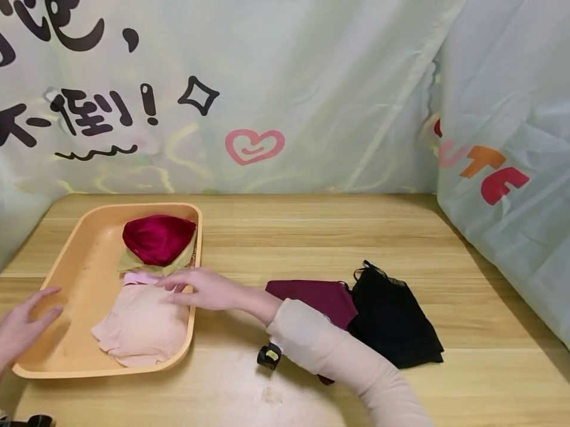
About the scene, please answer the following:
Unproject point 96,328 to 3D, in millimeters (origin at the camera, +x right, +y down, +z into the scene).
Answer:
(-305, 208, 416)

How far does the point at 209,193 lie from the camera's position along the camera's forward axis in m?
0.71

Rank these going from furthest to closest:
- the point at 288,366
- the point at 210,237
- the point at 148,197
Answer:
the point at 148,197 → the point at 210,237 → the point at 288,366

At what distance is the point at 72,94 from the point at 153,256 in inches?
13.16

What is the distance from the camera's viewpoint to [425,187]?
73.9 cm

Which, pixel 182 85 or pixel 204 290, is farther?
pixel 182 85

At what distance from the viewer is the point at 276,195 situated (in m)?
0.73

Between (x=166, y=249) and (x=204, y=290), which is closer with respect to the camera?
(x=204, y=290)

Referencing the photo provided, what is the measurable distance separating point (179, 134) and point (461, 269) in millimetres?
633

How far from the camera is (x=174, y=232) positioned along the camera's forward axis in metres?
0.51

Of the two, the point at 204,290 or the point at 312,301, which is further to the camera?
the point at 312,301

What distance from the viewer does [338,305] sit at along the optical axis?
47.3cm

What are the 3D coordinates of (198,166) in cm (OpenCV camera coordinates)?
(-19.6, -11.9, 61.0)

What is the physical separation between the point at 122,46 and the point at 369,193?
0.63m

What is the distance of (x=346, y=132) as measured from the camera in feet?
1.89

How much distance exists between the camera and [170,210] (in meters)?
0.58

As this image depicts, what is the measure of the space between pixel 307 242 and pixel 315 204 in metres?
0.14

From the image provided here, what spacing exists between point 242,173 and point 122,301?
0.38m

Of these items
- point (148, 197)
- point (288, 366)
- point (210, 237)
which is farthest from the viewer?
point (148, 197)

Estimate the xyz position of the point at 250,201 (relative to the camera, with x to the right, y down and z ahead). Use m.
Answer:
(-0.088, -0.034, 0.704)

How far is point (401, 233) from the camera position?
65.6 cm

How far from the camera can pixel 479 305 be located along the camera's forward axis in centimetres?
54.2

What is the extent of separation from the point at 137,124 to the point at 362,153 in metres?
0.47
